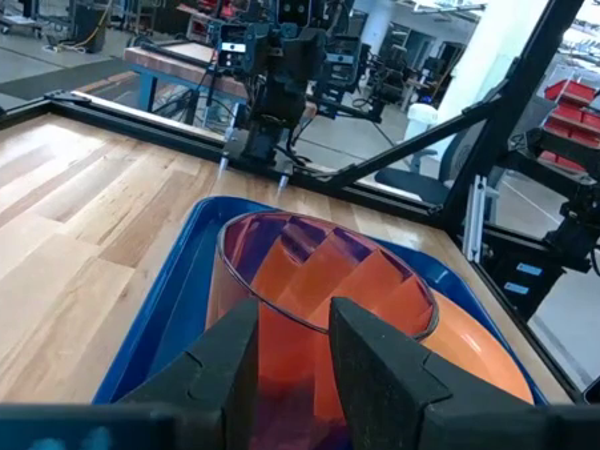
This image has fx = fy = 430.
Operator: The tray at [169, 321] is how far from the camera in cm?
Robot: 36.5
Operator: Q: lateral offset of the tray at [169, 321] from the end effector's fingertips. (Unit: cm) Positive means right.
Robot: -8.7
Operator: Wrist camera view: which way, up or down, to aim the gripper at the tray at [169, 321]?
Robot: down
